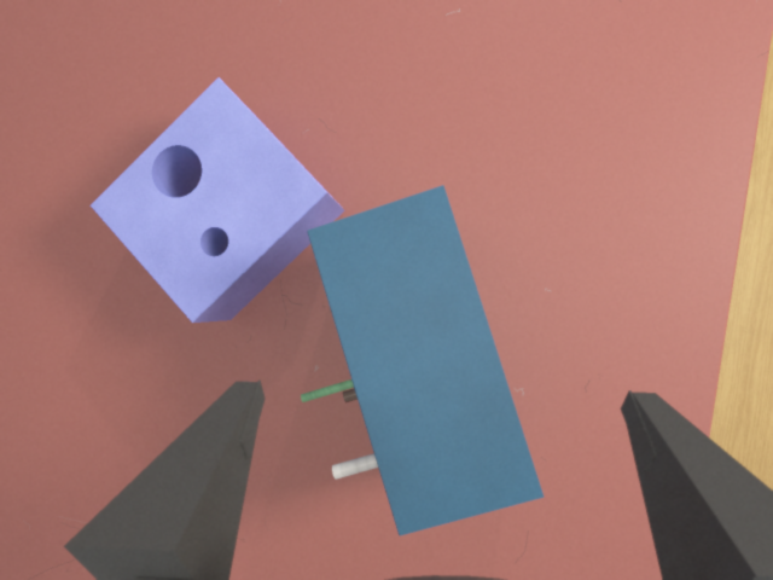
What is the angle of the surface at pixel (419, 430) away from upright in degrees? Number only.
90
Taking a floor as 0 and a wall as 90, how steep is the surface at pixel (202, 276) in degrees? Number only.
0
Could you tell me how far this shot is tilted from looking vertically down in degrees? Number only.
6
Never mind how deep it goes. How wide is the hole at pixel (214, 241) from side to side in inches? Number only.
0.6
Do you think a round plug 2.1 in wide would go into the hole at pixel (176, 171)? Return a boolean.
False
